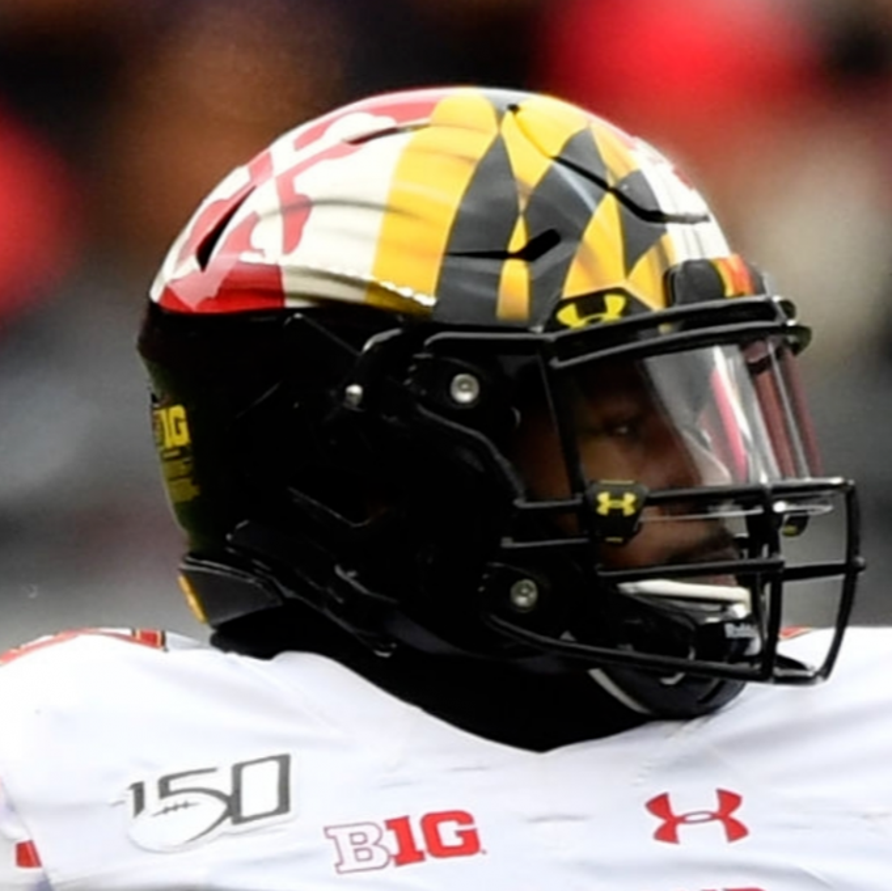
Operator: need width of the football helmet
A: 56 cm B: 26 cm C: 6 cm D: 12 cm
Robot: B
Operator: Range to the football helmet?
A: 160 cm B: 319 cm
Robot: A
